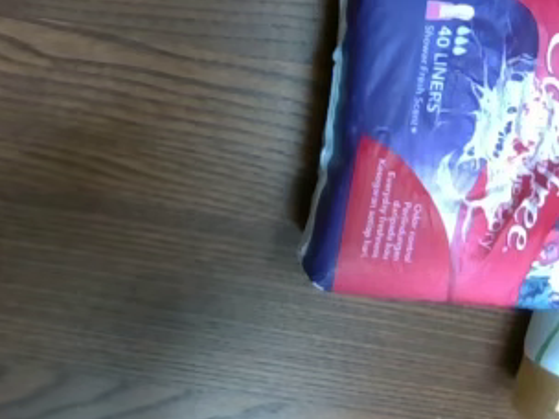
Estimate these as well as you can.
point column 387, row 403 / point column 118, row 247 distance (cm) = 15.9
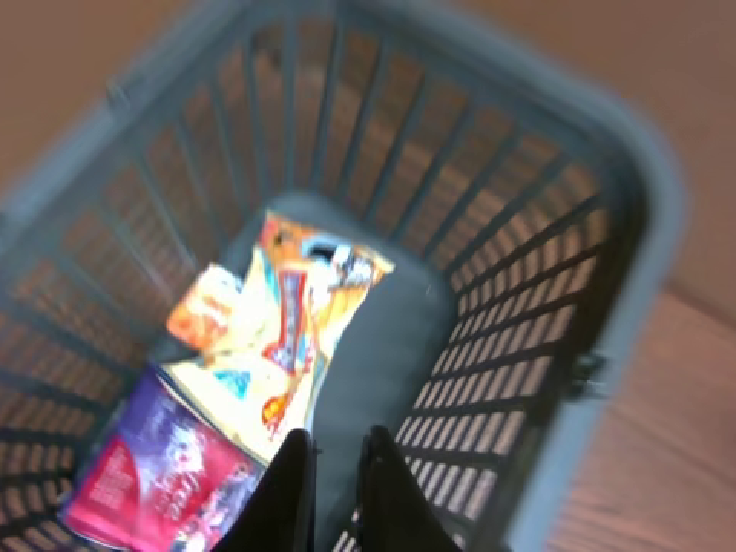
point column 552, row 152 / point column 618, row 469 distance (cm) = 37.9
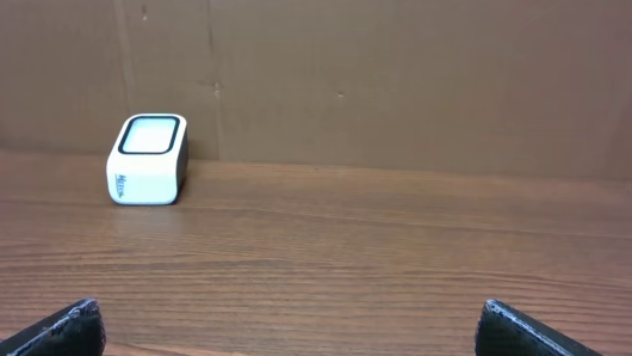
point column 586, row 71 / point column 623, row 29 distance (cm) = 6.2
